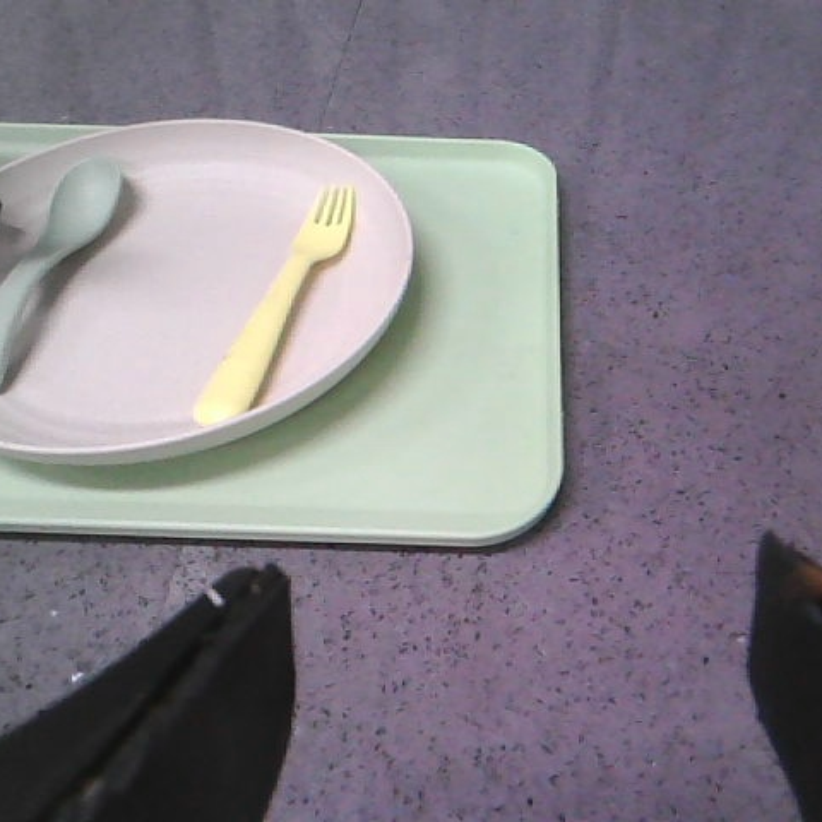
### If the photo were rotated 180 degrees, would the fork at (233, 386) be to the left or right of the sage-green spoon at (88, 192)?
Left

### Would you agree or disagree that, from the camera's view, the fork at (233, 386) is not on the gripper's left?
Disagree

